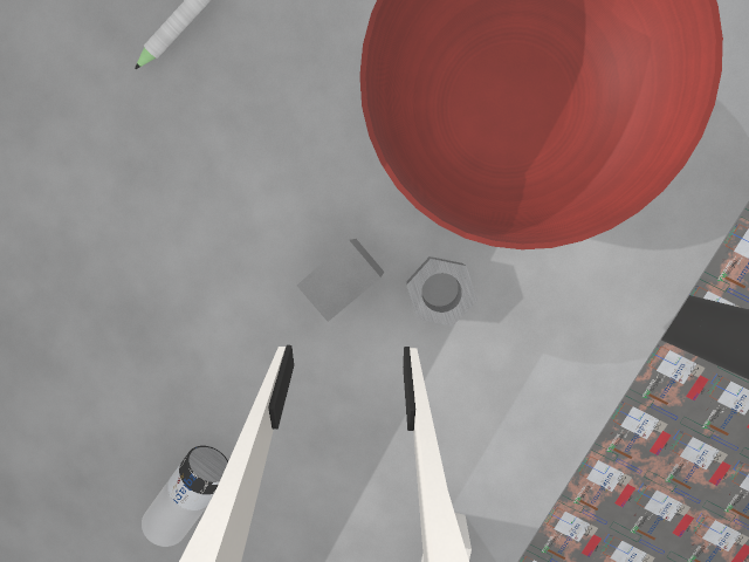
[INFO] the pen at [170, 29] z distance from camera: 26.0 centimeters
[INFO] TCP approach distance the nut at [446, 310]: 9.2 centimeters
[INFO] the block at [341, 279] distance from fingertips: 9.5 centimeters
